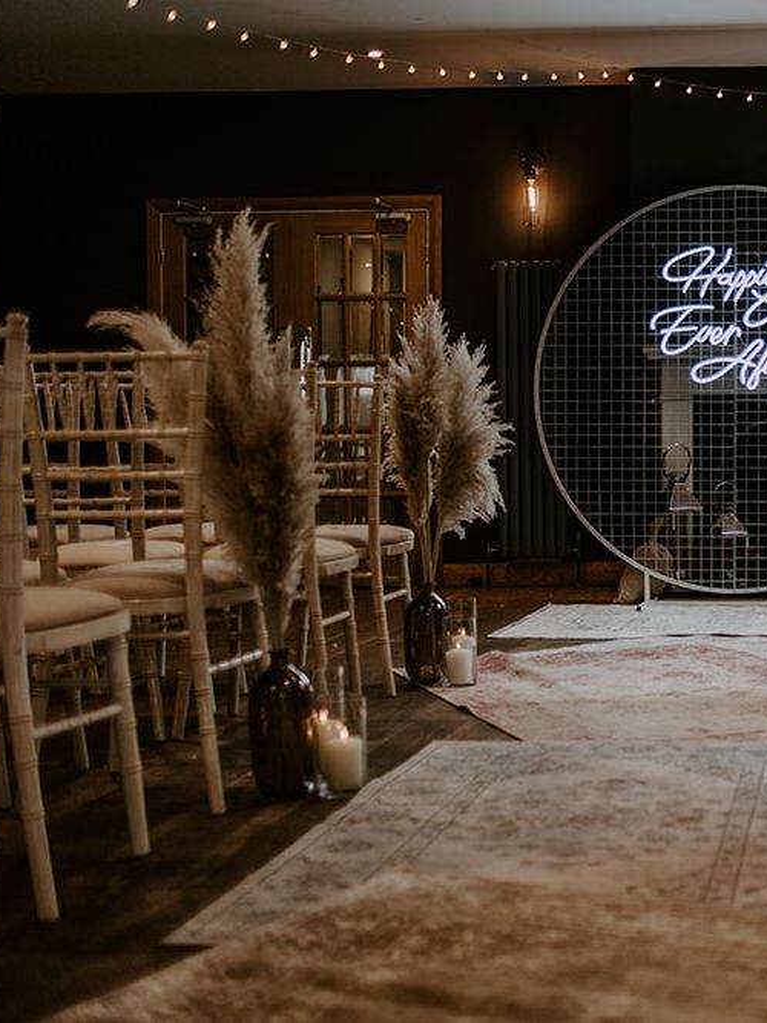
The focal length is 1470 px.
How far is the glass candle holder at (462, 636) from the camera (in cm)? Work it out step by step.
Edge pixels: (460, 597), (460, 687)
Physical size ≈ 30.4 cm
Apparent size = 687 - 597 = 90 px
Depth = focal length * physical size / apparent size = 1470 * 30.4 / 90 = 496.5 cm
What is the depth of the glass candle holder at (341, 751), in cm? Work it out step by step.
Edge pixels: (340, 695), (341, 796)
Physical size ≈ 23.1 cm
Apparent size = sqrt((341 - 340)^2 + (796 - 695)^2) = 101 px
Depth = focal length * physical size / apparent size = 1470 * 23.1 / 101 = 336.2 cm
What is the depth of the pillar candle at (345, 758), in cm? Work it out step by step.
Edge pixels: (344, 730), (344, 793)
Physical size ≈ 14.5 cm
Apparent size = 793 - 730 = 63 px
Depth = focal length * physical size / apparent size = 1470 * 14.5 / 63 = 338.3 cm
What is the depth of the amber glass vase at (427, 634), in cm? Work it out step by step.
Edge pixels: (428, 583), (421, 686)
Physical size ≈ 34.9 cm
Apparent size = sqrt((428 - 421)^2 + (686 - 583)^2) = 103 px
Depth = focal length * physical size / apparent size = 1470 * 34.9 / 103 = 498.1 cm
